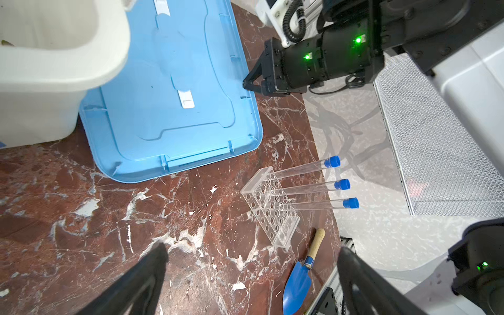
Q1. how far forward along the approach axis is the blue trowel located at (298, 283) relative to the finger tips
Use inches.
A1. 6.6 inches.

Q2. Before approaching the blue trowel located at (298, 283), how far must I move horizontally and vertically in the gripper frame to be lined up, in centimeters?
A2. 10.7 centimeters to the right, 31.9 centimeters down.

